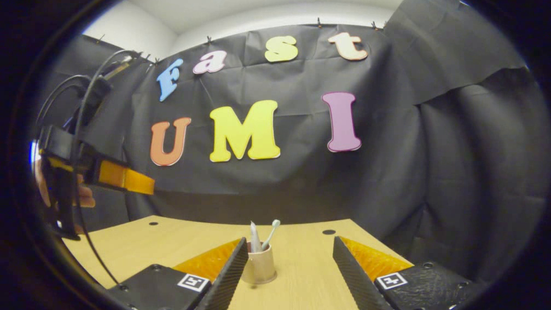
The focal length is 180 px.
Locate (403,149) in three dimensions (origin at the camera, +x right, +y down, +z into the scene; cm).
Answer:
(58.0, -3.4, 64.5)

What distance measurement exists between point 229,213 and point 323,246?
1.577 feet

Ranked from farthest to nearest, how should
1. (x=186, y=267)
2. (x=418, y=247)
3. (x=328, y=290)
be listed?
(x=418, y=247) > (x=328, y=290) > (x=186, y=267)

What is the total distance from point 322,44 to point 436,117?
791 millimetres

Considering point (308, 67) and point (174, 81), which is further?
point (174, 81)

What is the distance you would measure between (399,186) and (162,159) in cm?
125.7

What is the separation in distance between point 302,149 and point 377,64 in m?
0.691

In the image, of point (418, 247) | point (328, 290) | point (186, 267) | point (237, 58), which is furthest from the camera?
point (237, 58)

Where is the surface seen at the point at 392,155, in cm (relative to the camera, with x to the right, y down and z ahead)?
(52.3, -0.1, 66.2)

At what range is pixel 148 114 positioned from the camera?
40.17 inches

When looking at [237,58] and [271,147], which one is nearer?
[271,147]

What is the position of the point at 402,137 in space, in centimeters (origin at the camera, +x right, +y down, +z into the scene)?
(58.3, -9.9, 65.5)

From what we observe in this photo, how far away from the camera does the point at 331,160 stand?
71.4cm

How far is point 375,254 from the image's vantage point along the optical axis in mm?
91

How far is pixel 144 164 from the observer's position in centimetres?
91.7

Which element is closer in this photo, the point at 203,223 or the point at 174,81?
the point at 203,223

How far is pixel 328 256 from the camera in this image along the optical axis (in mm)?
405

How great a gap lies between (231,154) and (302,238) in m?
0.520

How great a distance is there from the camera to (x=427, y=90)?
54.2cm

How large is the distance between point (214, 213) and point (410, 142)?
1023mm

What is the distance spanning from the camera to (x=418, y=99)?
618mm

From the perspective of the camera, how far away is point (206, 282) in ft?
0.212

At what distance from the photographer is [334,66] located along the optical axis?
795 millimetres
